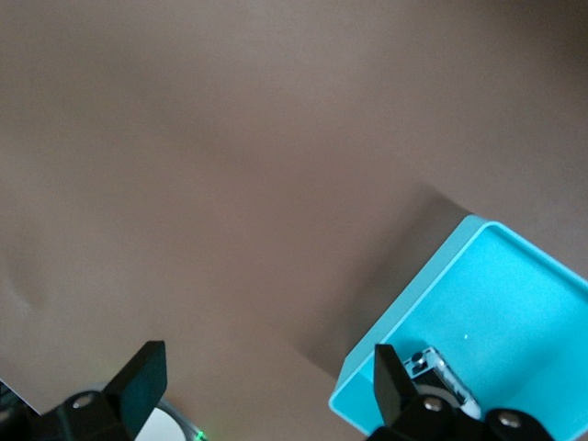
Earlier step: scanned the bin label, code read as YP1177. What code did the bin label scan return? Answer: The bin label scan returned YP1177.
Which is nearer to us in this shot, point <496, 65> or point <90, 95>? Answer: point <496, 65>
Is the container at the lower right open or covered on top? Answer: open on top
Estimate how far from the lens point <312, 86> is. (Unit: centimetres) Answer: 48.6
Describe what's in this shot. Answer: A wrist-camera view of a plain brownish surface with a bright blue open container at the lower right, a small silver-and-dark object by its inner edge, and black gripper fingers at the bottom.
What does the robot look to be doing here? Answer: picking or placing a small object at a blue bin
